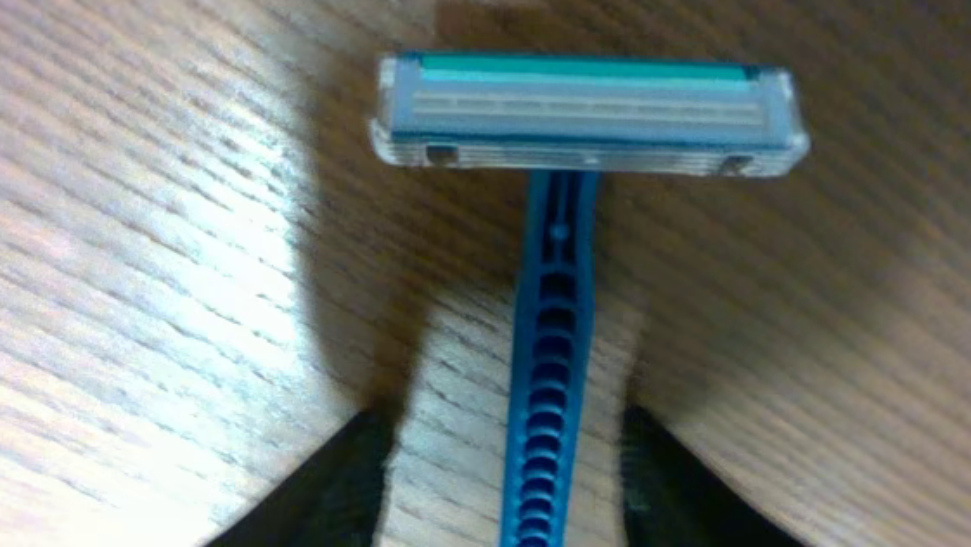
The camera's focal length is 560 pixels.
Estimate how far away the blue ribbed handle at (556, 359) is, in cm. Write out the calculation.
True size ~ 1.1 cm
Edges: (512, 357), (586, 362)
Size in pixels = sqrt((586 - 512)**2 + (362 - 357)**2) = 74 px
Depth = focal length * true size / size in pixels = 560 * 1.1 / 74 = 8.3 cm
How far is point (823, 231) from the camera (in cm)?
8.3
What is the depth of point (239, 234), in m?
0.081
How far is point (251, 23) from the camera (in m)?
0.069
